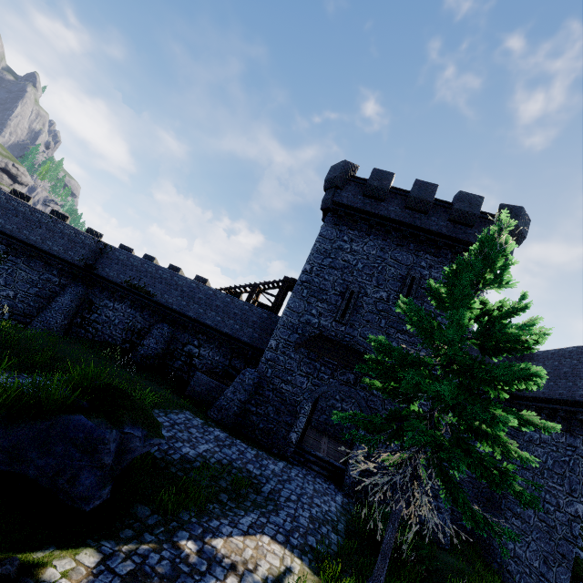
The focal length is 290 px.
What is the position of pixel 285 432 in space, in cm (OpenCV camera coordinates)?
(-30, 723, 1498)

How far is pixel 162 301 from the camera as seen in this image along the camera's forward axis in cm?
2169

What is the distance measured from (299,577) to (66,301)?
950 inches

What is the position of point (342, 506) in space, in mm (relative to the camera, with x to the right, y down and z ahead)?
(2087, 8736, 11820)

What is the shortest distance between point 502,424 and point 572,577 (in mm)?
10340

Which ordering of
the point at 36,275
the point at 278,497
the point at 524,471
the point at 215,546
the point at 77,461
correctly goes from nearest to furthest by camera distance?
the point at 77,461
the point at 215,546
the point at 278,497
the point at 524,471
the point at 36,275

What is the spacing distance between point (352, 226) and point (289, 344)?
810 centimetres

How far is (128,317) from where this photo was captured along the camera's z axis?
22219 mm

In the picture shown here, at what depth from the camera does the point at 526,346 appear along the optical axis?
7.42m

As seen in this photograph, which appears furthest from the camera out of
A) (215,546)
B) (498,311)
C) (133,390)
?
(133,390)

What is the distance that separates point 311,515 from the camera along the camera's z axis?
9531 mm

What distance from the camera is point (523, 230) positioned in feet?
52.2

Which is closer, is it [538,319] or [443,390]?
[443,390]

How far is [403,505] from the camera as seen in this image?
7.16 metres

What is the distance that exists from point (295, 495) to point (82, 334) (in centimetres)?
2041

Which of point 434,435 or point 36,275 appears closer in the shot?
point 434,435

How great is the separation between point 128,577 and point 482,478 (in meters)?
7.38

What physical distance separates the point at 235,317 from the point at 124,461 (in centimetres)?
1358

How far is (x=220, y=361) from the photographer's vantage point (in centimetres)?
2033

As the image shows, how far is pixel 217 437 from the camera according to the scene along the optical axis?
12484 millimetres

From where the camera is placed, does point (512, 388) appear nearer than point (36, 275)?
Yes

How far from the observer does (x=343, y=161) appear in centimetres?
1817

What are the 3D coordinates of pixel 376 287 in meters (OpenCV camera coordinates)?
(4.87, -0.23, 16.67)
